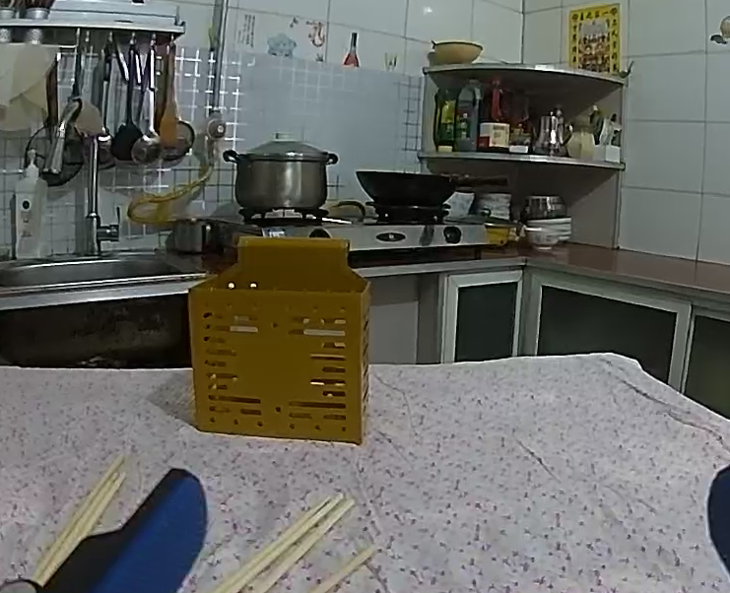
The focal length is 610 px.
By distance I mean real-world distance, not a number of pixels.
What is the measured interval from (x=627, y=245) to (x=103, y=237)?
1.77 m

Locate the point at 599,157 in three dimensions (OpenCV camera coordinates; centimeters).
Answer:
(83.5, -50.7, 203.3)

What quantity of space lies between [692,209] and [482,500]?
1840 mm

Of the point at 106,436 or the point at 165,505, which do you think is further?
the point at 106,436

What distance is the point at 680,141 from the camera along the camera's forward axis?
1.87 meters

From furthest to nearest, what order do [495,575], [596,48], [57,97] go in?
[596,48] > [57,97] > [495,575]

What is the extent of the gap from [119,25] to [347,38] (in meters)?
0.82

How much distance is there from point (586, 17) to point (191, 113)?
5.132 feet

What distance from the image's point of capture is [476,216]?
207.0cm

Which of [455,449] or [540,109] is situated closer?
[455,449]

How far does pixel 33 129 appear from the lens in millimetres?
1445

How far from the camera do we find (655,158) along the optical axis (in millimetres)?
1965

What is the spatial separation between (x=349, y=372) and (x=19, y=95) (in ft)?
4.29

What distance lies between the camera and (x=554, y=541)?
35.0 cm

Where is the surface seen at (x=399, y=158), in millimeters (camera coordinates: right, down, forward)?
(120, -507, 2189)

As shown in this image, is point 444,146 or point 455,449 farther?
point 444,146

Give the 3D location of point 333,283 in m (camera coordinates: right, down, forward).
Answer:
(-0.030, -0.013, 0.575)

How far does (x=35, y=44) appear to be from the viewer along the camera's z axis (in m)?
1.32

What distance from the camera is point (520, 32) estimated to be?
94.99 inches

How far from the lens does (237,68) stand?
1.77 m

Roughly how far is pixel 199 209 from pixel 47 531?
4.953 ft

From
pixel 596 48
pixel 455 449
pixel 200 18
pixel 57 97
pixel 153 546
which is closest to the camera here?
pixel 153 546

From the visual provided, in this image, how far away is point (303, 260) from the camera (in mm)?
574
